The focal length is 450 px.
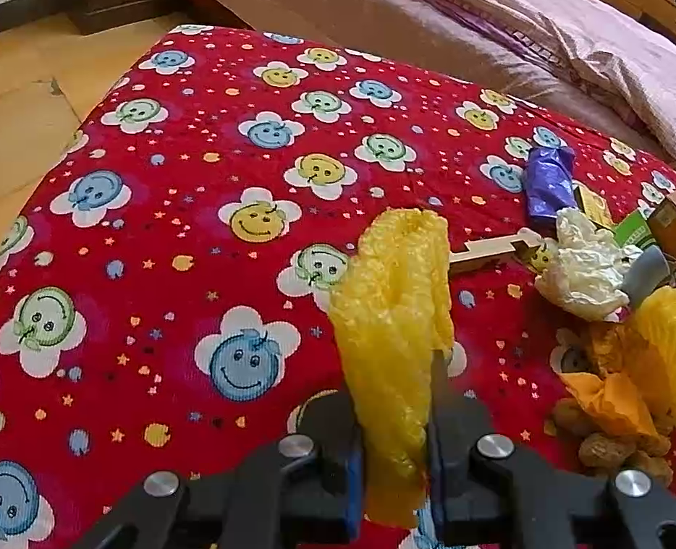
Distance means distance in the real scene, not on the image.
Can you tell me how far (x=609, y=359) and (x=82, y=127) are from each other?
0.316 meters

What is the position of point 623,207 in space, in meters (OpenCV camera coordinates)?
(0.234, -0.054, 0.309)

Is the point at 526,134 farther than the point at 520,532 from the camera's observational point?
Yes

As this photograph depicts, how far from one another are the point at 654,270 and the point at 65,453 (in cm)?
26.6

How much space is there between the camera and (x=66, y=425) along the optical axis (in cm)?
13.3

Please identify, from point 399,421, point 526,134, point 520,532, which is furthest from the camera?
point 526,134

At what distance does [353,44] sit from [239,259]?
3.362ft

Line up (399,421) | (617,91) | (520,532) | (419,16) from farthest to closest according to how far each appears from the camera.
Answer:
(419,16), (617,91), (399,421), (520,532)

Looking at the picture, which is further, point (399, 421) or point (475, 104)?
point (475, 104)

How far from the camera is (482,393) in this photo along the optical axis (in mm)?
180

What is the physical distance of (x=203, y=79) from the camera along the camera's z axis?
0.280 metres

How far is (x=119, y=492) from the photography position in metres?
0.126

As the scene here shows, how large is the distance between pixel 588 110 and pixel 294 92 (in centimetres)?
74.5

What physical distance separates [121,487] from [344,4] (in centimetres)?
115.5

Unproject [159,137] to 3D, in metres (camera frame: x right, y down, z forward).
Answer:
(-0.105, -0.076, 0.233)

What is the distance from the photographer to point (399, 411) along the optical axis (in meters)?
0.085

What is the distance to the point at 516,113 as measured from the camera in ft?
1.168

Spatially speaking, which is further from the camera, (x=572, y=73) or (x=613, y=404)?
(x=572, y=73)

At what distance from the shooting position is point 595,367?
185 mm

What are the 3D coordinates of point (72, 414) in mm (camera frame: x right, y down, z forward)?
(-98, 51, 136)

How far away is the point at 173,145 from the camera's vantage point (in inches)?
9.11

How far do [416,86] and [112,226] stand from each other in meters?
0.263

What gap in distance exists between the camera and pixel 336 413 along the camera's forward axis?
91mm
